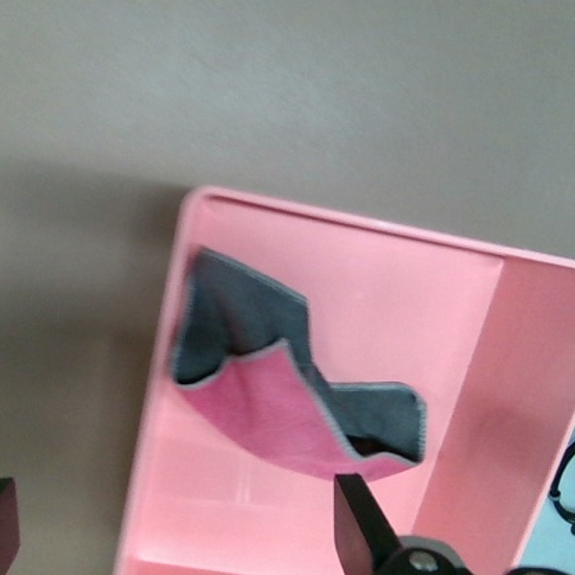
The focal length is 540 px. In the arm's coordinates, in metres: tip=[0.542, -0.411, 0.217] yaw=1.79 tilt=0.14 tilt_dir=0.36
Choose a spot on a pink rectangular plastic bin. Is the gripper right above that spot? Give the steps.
Pink rectangular plastic bin: at (496, 330)
Where the gripper would land: (188, 297)
Offset right in the image ≈ 0.221 m
Offset up in the image ≈ -0.031 m
Image right, in the arm's axes = (cos(yaw), sin(yaw)) = (cos(1.79), sin(1.79)) = (-0.217, 0.976)
Image up, in the arm's axes = (-sin(yaw), cos(yaw)) = (-0.976, -0.217)
Move = offset right × image right + offset up × image up = 0.221 × (-0.217, 0.976) + (-0.031) × (-0.976, -0.217) = (-0.018, 0.222) m
New position = tip + move = (0.542, -0.411) + (-0.018, 0.222) = (0.524, -0.189) m
Distance to move = √((-0.018)² + 0.222²) = 0.223 m
Lined up (within 0.02 m)? 0.223 ≥ 0.02, so no
